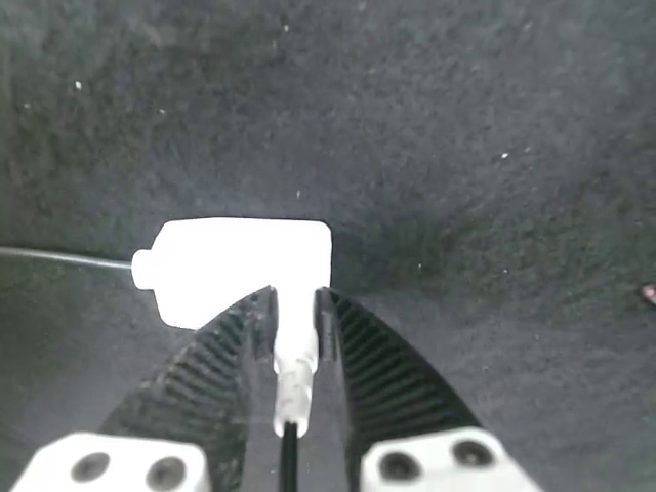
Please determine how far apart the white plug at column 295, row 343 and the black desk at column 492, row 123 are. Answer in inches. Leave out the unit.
2.9
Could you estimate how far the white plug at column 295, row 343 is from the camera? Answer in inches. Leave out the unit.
4.8
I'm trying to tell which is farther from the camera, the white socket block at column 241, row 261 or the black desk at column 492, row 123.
white socket block
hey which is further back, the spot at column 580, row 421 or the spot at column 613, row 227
spot at column 580, row 421
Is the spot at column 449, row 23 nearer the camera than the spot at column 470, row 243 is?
Yes
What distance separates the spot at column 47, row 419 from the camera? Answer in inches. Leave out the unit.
8.4
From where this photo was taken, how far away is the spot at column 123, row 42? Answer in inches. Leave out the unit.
4.2
